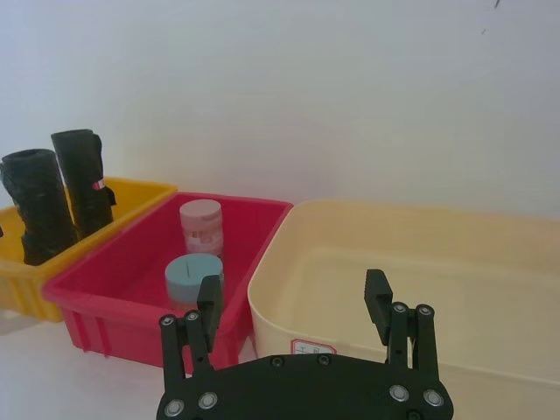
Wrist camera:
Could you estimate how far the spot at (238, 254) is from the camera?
46.7 cm.
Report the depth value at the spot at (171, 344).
13.7 cm.
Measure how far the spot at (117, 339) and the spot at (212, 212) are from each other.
16.5 cm.
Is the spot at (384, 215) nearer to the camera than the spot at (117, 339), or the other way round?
The spot at (117, 339).
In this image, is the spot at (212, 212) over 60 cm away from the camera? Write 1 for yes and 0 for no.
0
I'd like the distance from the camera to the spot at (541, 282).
41.9 cm.
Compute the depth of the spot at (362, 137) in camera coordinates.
48.7 cm.
